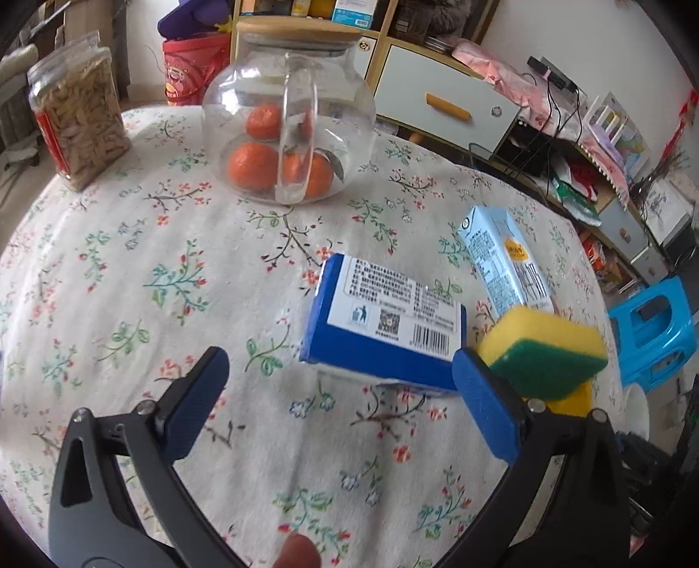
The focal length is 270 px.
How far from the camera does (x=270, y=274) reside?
0.519 ft

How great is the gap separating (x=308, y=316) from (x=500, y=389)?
105mm

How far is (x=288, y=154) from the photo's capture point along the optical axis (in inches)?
4.37

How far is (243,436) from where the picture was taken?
0.354ft

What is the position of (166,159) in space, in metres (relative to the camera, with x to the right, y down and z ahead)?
(-0.159, -0.106, 0.194)

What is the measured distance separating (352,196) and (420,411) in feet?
0.53

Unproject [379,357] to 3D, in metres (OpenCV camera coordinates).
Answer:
(0.019, 0.038, 0.121)

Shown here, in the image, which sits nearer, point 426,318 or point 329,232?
point 426,318

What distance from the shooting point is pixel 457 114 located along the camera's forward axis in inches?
21.01

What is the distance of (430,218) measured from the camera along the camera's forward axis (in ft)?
0.74

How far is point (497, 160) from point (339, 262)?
29.08 inches

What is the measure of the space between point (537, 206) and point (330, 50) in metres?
0.35

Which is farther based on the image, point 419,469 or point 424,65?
point 424,65

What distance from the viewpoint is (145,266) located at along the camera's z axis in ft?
0.46

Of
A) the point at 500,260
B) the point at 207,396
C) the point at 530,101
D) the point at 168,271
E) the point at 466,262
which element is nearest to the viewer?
the point at 207,396

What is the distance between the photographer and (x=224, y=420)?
110 millimetres

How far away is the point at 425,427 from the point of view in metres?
0.13

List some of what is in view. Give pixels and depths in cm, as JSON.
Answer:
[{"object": "blue box", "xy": [384, 323], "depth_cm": 12.9}]
